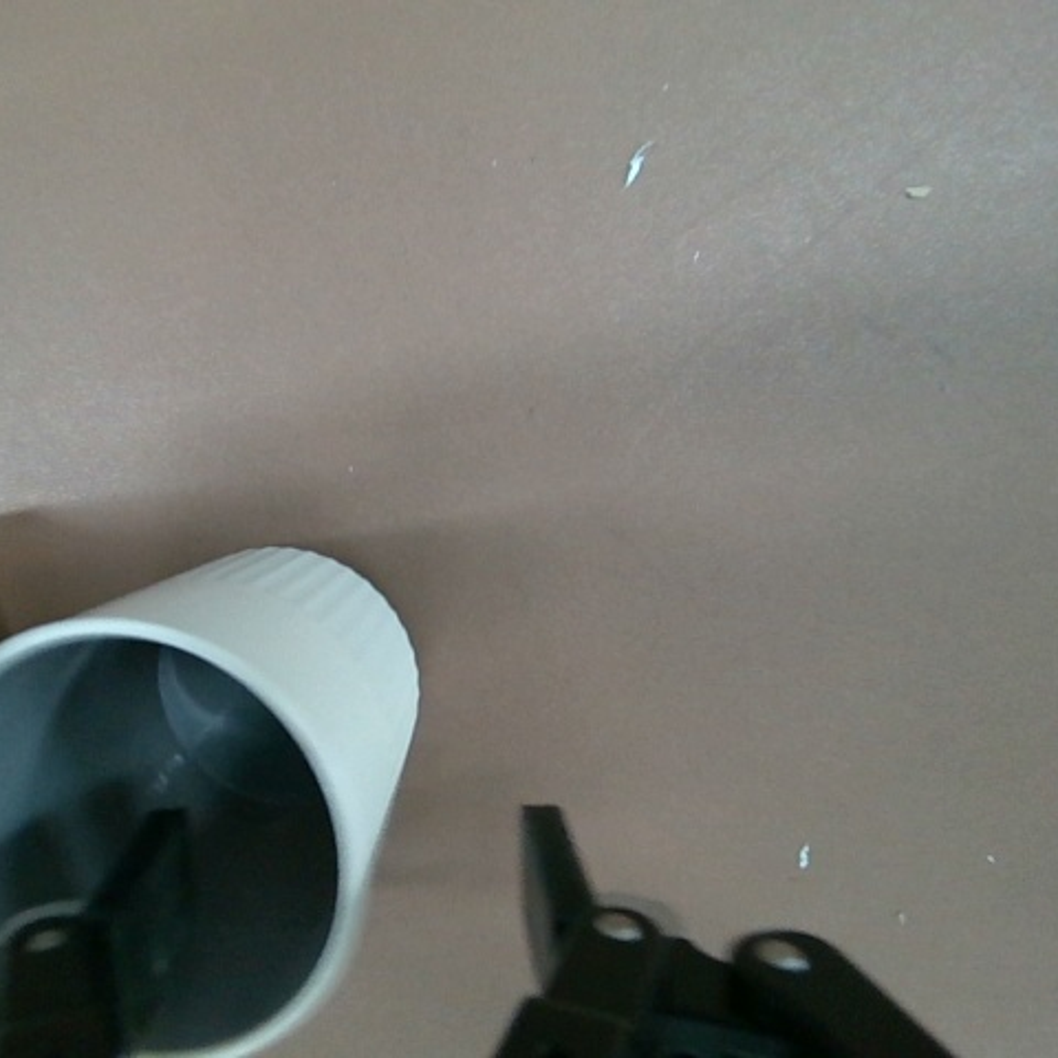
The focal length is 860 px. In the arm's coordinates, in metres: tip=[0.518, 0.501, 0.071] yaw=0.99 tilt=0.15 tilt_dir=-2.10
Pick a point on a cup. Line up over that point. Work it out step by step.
Cup: at (157, 728)
Spot straight below the gripper: (355, 842)
Error right in the picture ~ -0.063 m
Error up in the picture ~ 0.002 m
Picture right, in the arm's axes = (cos(yaw), sin(yaw)) = (cos(0.99), sin(0.99)) = (0.549, 0.836)
Picture up, in the arm's axes = (-sin(yaw), cos(yaw)) = (-0.836, 0.549)
Move = error right * picture right + error up * picture up = -0.063 * (0.549, 0.836) + 0.002 * (-0.836, 0.549) = (-0.036, -0.052) m
Target = tip + move = (0.518, 0.501) + (-0.036, -0.052) = (0.482, 0.449) m
Length of the move = sqrt((-0.036)**2 + (-0.052)**2) = 0.063 m
Lined up before the move (within 0.02 m)? 0.063 >= 0.02, so no
